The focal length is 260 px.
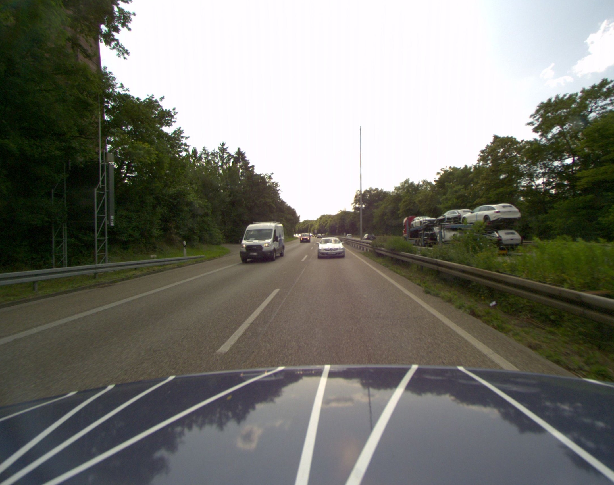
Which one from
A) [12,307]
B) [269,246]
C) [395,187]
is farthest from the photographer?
[395,187]

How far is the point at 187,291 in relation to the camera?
338 inches

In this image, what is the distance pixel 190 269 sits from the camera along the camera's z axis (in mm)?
14457

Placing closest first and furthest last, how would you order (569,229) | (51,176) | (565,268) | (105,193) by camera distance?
1. (565,268)
2. (51,176)
3. (105,193)
4. (569,229)

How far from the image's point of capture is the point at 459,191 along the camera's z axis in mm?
34896

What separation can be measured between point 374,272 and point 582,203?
79.1 feet

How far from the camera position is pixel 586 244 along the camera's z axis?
51.2 feet

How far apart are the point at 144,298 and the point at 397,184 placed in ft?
232

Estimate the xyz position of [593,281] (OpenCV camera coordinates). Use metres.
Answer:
(4.40, 0.60, 3.61)

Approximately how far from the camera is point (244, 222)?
135 ft

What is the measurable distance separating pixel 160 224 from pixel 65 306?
43.0ft

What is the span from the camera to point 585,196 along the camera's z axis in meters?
20.4

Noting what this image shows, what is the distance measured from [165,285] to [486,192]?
33100 millimetres

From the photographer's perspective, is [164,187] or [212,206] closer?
[164,187]

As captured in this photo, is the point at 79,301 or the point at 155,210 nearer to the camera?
the point at 79,301

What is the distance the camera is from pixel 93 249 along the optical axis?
1425 centimetres

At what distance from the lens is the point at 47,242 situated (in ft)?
40.4

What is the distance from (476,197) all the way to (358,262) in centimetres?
2811

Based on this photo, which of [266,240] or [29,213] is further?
[266,240]

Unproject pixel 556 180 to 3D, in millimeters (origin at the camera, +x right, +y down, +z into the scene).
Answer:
(25058, -6211, 23757)

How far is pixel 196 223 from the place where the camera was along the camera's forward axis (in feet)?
79.4

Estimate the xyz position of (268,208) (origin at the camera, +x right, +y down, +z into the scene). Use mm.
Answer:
(-6090, -5576, 42444)

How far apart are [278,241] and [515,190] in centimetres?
2380
